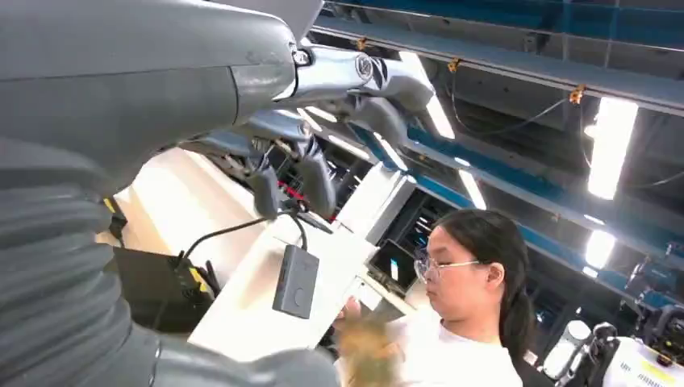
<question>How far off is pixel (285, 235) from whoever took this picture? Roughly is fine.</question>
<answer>approx. 369 mm</answer>
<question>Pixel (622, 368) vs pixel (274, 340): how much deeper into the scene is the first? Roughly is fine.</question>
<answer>approx. 883 mm</answer>
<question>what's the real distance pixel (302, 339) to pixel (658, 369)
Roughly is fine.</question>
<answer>approx. 1541 mm</answer>
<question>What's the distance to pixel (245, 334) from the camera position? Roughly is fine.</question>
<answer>approx. 387 mm</answer>
